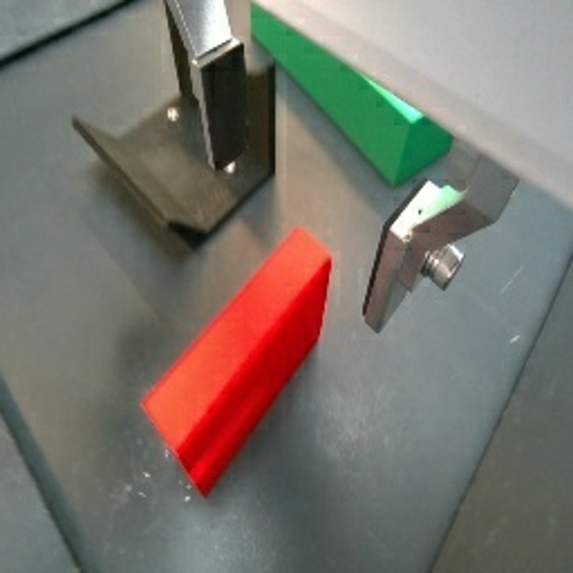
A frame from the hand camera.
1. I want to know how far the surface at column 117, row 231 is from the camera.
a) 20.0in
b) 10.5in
b)
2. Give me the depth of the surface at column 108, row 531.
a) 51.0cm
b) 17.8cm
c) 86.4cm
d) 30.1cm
b)
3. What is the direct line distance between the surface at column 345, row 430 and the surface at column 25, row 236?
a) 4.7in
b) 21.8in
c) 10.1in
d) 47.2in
c)
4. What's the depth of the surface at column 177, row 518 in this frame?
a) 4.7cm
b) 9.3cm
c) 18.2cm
c)
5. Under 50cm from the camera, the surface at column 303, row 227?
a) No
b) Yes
b)
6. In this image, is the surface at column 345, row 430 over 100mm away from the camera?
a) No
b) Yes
b)
